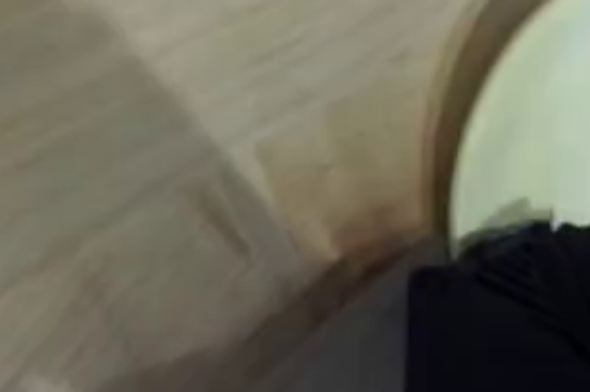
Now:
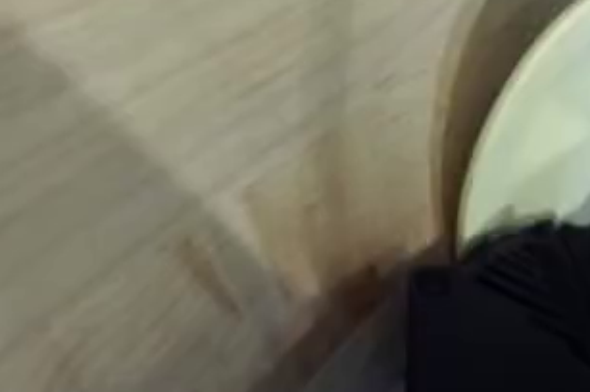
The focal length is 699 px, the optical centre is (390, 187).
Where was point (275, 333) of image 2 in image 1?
[287, 279]
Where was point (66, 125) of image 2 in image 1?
[95, 77]
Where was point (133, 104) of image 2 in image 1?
[155, 63]
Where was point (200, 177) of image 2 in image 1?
[216, 131]
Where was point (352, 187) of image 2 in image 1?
[366, 152]
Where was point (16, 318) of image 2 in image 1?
[50, 236]
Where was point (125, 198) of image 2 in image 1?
[147, 144]
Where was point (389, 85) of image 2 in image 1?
[405, 60]
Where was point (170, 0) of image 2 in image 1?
out of view
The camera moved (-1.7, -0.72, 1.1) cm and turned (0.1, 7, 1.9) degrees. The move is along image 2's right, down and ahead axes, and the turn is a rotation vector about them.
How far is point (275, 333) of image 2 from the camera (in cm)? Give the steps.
Same point in image 1: (287, 279)
Lens distortion: small
With the camera's turn undone = (287, 279) rotated by (-0.1, -7, -1.9) degrees = (201, 288)
Disparity in x = 201 - 275 = -74 px
Pixels from centre = 201 - 390 = -189 px
Depth = (focal length * move right - pixels from centre * move ahead) / disparity = (699 * (-1.7) - (-189) * 1.1) / (-74) = (-1188.3 - (-207.9)) / (-74) = -980.4 / (-74) = 13.2 cm
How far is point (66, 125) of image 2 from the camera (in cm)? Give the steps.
Same point in image 1: (95, 77)
Lens distortion: small
With the camera's turn undone = (95, 77) rotated by (-0.1, -7, -1.9) degrees = (-15, 83)
Disparity in x = -15 - 66 = -81 px
Pixels from centre = -15 - 390 = -405 px
Depth = (focal length * move right - pixels from centre * move ahead) / disparity = (699 * (-1.7) - (-405) * 1.1) / (-81) = (-1188.3 - (-445.5)) / (-81) = -742.8 / (-81) = 9.2 cm
